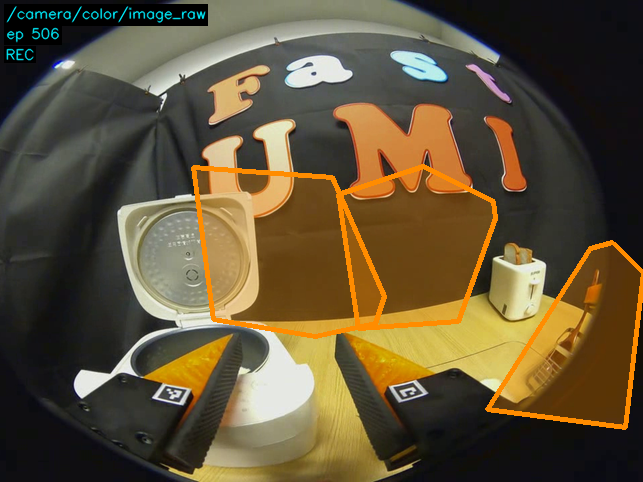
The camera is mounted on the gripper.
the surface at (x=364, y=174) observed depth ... 20.4 inches
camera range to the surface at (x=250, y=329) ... 12.3 inches
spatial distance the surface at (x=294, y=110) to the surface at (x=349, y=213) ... 15.8 inches
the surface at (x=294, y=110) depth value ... 21.5 inches
